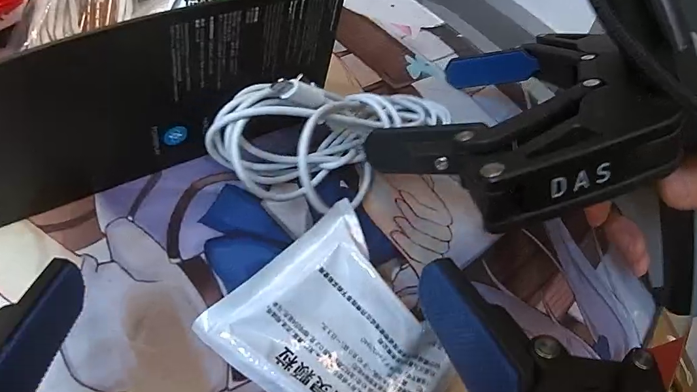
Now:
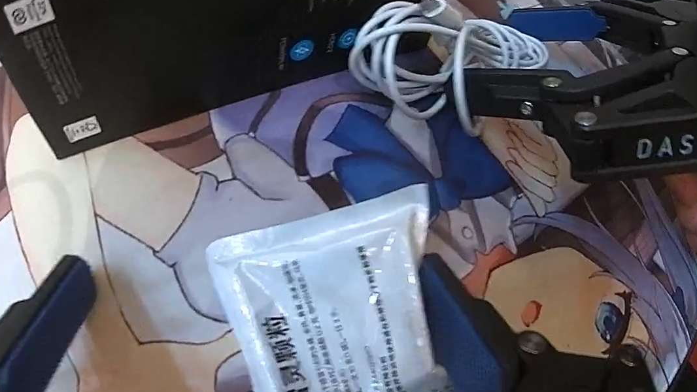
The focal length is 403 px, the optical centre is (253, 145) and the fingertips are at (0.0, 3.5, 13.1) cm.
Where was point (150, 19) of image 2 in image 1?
[24, 121]
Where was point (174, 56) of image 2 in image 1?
[51, 150]
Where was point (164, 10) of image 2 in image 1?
[35, 113]
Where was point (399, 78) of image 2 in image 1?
[258, 160]
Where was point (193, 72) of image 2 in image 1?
[72, 163]
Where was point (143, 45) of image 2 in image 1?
[21, 143]
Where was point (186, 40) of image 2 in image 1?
[59, 137]
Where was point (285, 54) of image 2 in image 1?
[159, 141]
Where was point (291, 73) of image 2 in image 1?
[168, 156]
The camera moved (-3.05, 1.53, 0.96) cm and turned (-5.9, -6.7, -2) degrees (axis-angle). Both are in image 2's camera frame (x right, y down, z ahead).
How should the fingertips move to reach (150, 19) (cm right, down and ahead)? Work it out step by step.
Same point in image 1: (24, 121)
Lens distortion: too large to triangulate
Depth ~ 11.3 cm
Right of the camera ~ -3.0 cm
Down from the camera ~ -3.8 cm
From the fingertips = (right, down, depth) - fingertips = (-3.0, -3.8, 11.3) - (0.0, 3.5, 13.1) = (-3.0, -7.3, -1.8) cm
Between the fingers? no
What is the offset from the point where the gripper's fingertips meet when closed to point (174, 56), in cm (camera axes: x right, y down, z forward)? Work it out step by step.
Same point in image 1: (51, 150)
Lens distortion: too large to triangulate
Depth ~ 12.8 cm
Right of the camera = (x - centre x) * depth / focal length = (174 - 253) * 12.8 / 403 = -2.5 cm
Down from the camera = (y - centre y) * depth / focal length = (56 - 145) * 12.8 / 403 = -2.8 cm
From the fingertips = (right, down, depth) - fingertips = (-2.5, -2.8, 12.8) - (0.0, 3.5, 13.1) = (-2.5, -6.3, -0.3) cm
Between the fingers? no
